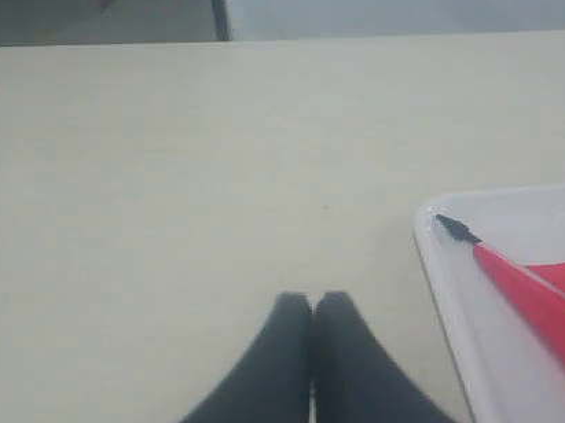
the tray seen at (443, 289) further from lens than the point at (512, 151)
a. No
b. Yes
a
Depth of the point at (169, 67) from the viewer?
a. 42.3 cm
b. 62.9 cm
b
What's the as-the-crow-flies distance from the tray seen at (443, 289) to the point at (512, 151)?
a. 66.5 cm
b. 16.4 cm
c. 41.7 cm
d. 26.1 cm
b
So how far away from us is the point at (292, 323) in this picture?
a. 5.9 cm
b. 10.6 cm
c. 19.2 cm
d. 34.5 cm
b
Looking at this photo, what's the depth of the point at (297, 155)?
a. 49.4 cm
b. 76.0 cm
a
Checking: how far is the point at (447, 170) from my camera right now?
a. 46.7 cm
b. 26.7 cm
a
